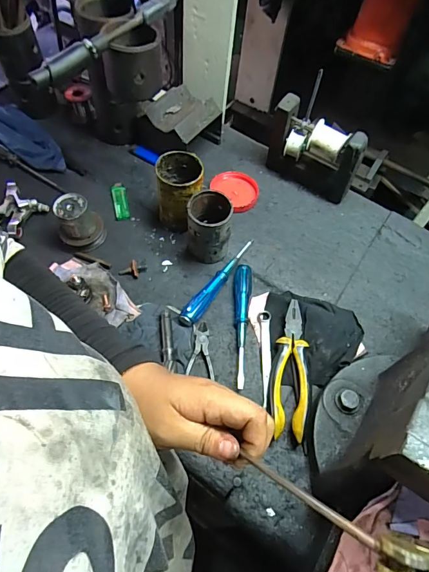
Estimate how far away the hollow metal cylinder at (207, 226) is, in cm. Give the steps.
Opposite edges: (210, 189), (210, 264)
Physical size across the view ≈ 11.9 cm
Apparent size = 264 - 189 = 75 px
Focal length ≈ 370 px
Distance from the camera = focal length · physical size / apparent size = 370 · 11.9 / 75 = 58.7 cm
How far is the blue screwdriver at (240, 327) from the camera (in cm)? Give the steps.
Opposite edges: (243, 264), (237, 389)
Physical size across the view ≈ 18.9 cm
Apparent size = √((243 - 237)² + (389 - 264)²) = 125 px
Distance from the camera = focal length · physical size / apparent size = 370 · 18.9 / 125 = 55.9 cm
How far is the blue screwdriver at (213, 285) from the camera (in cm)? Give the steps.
Opposite edges: (251, 240), (183, 324)
Physical size across the view ≈ 17.3 cm
Apparent size = √((251 - 183)² + (324 - 240)²) = 108 px
Distance from the camera = focal length · physical size / apparent size = 370 · 17.3 / 108 = 59.3 cm
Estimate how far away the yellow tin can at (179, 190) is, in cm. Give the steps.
Opposite edges: (179, 150), (179, 231)
Physical size across the view ≈ 13.6 cm
Apparent size = 231 - 150 = 81 px
Distance from the camera = focal length · physical size / apparent size = 370 · 13.6 / 81 = 62.1 cm
